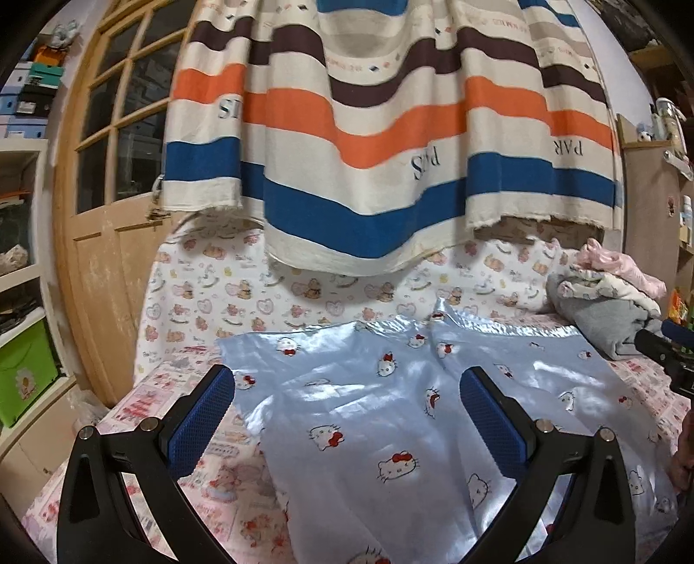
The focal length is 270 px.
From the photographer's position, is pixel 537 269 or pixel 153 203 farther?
pixel 153 203

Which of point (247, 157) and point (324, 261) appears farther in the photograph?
point (247, 157)

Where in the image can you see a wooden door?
(99, 217)

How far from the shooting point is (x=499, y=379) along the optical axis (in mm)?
226

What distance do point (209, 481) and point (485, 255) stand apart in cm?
51.6

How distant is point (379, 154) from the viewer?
1.135 ft

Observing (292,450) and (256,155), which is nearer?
(292,450)

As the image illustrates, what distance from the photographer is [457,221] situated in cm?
42.0

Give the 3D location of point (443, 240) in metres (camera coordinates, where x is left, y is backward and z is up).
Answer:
(-0.166, -0.430, 0.085)

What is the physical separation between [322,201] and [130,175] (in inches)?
29.00

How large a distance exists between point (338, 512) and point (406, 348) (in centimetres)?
22.8

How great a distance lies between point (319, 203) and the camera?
0.333 metres

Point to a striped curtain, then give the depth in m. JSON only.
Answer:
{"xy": [381, 130], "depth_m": 0.354}

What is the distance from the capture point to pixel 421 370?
27.7 cm

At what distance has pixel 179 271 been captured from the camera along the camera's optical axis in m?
0.452

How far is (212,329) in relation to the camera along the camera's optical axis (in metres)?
0.487

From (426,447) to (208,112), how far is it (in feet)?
1.655

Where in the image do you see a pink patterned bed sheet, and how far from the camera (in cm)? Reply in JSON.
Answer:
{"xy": [225, 483], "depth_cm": 14.9}

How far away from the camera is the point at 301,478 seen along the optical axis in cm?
13.9

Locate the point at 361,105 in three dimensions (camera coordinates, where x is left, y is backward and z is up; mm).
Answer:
(-26, -369, 308)
